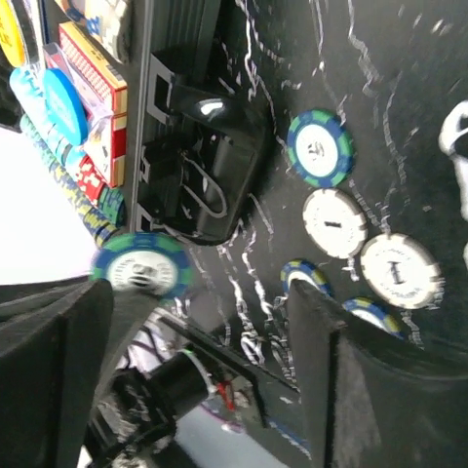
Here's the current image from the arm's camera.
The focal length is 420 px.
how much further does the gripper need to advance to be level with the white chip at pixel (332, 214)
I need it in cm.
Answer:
7.0 centimeters
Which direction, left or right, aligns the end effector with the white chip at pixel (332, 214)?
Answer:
right
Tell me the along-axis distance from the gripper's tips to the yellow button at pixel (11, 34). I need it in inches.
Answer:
8.9 inches
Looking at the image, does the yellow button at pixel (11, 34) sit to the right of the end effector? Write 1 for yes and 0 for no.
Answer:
0
